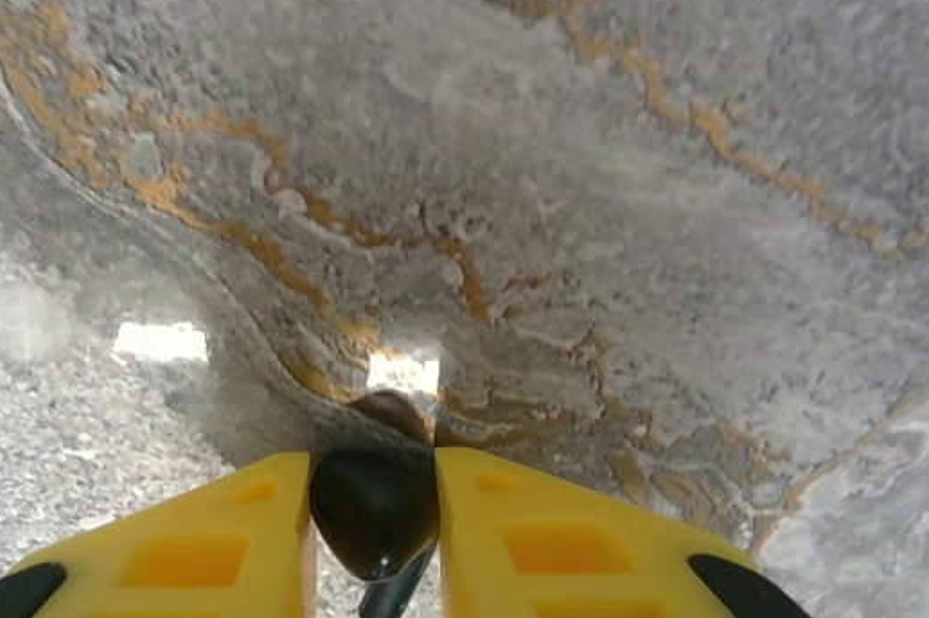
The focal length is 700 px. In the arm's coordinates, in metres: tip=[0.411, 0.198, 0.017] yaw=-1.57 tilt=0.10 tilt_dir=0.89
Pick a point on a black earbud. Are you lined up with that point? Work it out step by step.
Black earbud: pixel (369, 505)
Going straight down, the gripper lands at: (375, 483)
Gap right in the image ≈ 0.000 m
Gap up in the image ≈ 0.004 m
Image right, in the arm's axes = (cos(yaw), sin(yaw)) = (cos(-1.57), sin(-1.57)) = (0.001, -1.000)
Image up, in the arm's axes = (-sin(yaw), cos(yaw)) = (1.000, 0.001)
Move = gap right × image right + gap up × image up = 0.000 × (0.001, -1.000) + 0.004 × (1.000, 0.001) = (0.004, 0.000) m
New position = tip + move = (0.411, 0.198) + (0.004, 0.000) = (0.415, 0.198) m
Distance to move = √(0.004² + 0.000²) = 0.004 m
Lined up (within 0.02 m)? 0.004 < 0.02, so yes
